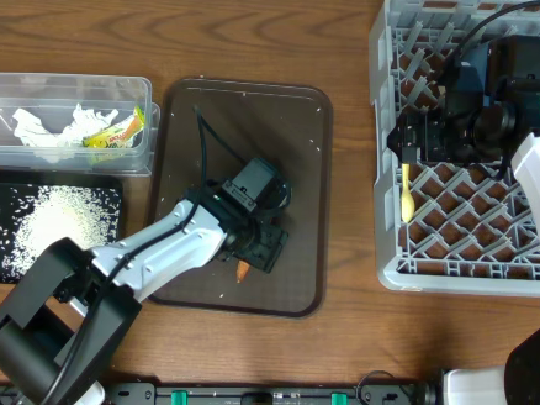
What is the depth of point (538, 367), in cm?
44.4
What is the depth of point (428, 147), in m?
0.699
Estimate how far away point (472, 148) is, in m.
0.659
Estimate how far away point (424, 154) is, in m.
0.702
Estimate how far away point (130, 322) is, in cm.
45.7
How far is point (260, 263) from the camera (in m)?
0.790
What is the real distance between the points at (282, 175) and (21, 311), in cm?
36.7
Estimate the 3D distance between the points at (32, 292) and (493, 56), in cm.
53.7
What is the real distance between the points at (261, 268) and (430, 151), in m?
0.273
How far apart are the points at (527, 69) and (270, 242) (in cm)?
38.1
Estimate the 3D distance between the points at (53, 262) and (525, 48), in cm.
51.8
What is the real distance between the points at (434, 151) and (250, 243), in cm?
26.4
